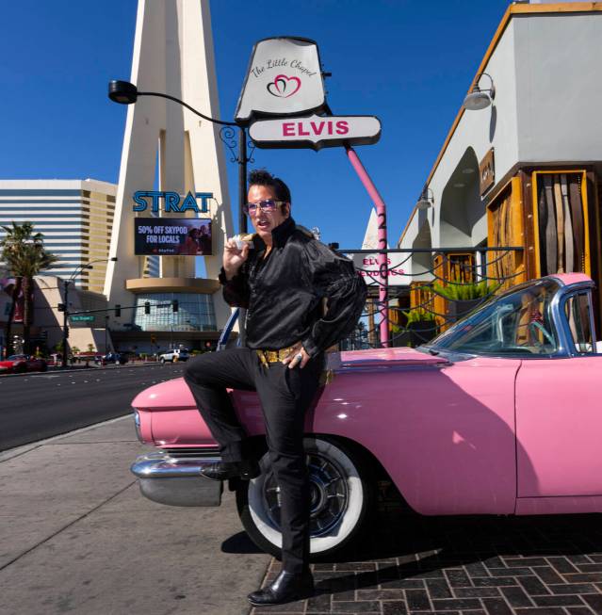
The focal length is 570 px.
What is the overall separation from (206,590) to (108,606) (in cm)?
43

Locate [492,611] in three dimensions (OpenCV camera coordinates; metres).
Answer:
(0.78, 1.25, 2.33)

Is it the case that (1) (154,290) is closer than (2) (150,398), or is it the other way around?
(2) (150,398)

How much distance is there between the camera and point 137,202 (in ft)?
246

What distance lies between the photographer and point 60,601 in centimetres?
258

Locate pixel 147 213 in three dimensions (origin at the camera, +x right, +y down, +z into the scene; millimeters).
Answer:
(-20384, -12506, 75375)

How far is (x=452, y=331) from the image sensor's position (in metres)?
3.76

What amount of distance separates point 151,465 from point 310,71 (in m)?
8.08

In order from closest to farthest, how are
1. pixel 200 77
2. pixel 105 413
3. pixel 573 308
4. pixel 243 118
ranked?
1. pixel 573 308
2. pixel 243 118
3. pixel 105 413
4. pixel 200 77

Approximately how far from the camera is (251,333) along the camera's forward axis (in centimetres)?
266

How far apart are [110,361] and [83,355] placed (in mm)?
6090

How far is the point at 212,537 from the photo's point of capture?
344 centimetres

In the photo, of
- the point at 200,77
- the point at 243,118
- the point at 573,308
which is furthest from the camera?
the point at 200,77

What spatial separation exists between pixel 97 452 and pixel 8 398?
10667 mm

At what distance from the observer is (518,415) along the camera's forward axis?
2.73 m

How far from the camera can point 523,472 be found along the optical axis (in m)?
2.70

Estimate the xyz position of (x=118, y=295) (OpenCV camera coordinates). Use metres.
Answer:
(-24.54, -1.64, 76.25)

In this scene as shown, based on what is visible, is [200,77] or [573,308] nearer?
[573,308]

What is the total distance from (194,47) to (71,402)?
2945 inches

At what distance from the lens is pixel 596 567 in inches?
108

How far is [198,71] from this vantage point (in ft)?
253

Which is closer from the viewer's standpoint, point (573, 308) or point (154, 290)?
point (573, 308)

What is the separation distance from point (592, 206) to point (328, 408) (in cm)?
700
